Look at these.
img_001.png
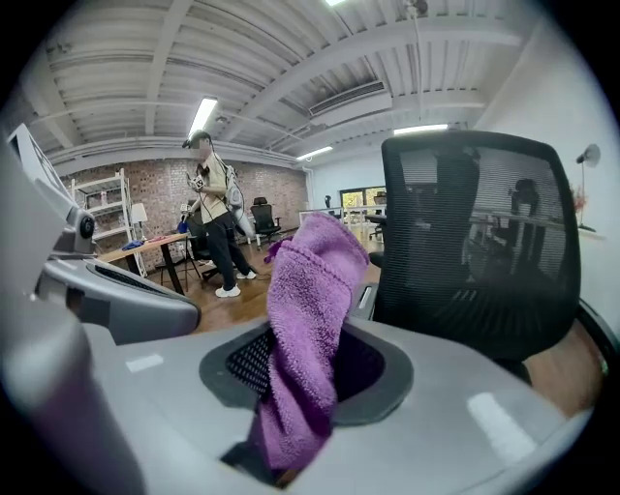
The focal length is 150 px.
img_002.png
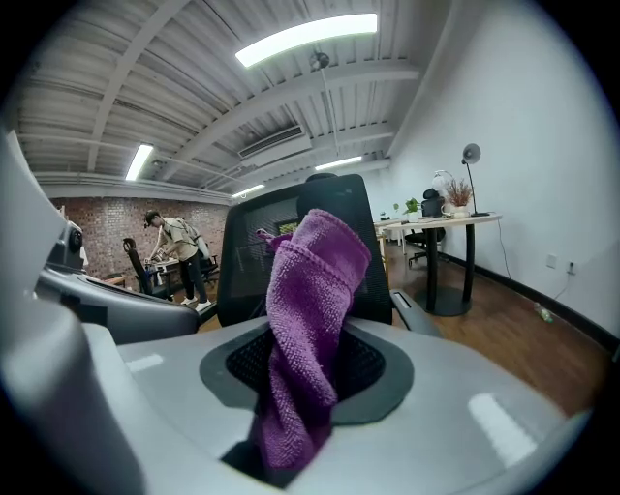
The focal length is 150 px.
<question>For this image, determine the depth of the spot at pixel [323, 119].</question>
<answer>The spot at pixel [323, 119] sits about 2.38 meters away.</answer>
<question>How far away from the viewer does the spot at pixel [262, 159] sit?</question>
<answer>2.94 meters.</answer>
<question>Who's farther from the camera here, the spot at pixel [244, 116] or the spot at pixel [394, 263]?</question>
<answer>The spot at pixel [394, 263], by depth.</answer>
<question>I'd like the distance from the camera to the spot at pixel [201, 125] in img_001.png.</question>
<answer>1.62 meters, roughly.</answer>
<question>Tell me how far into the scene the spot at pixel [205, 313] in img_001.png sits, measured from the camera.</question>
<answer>It's roughly 1.14 meters from the lens.</answer>
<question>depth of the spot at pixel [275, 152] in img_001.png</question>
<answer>It's roughly 3.83 meters from the lens.</answer>
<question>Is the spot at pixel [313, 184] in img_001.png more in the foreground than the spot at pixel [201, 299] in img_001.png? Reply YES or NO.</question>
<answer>NO</answer>
